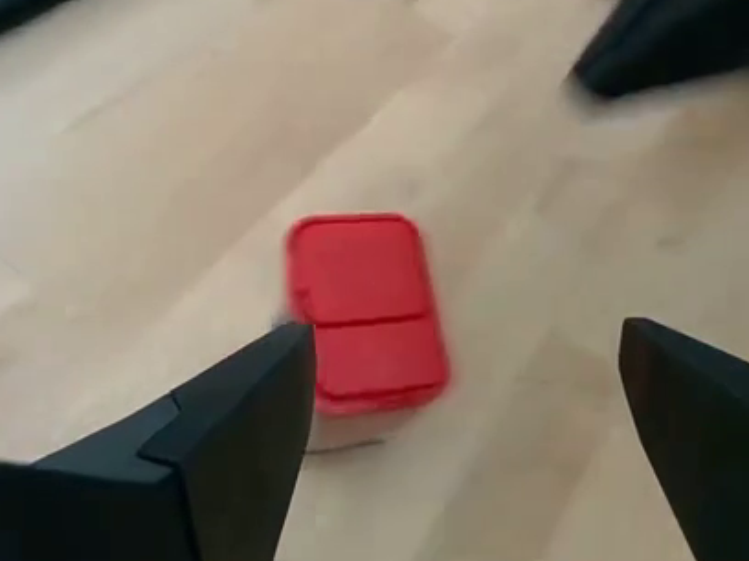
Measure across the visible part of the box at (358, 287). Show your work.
Real span ≈ 6.6 cm
Endpoints: (343, 215), (385, 414)
Span in the image = √((385 − 343)² + (414 − 215)²) = 203 px
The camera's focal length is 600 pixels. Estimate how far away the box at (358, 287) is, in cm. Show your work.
Distance from the camera = focal length × real span ÷ span in the image = 600 × 6.6 ÷ 203 = 19.5 cm
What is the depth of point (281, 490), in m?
0.088
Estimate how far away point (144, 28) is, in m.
0.312
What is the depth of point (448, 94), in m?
0.351
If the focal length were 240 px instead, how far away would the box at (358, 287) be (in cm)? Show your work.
Distance from the camera = focal length × real span ÷ span in the image = 240 × 6.6 ÷ 203 = 7.8 cm
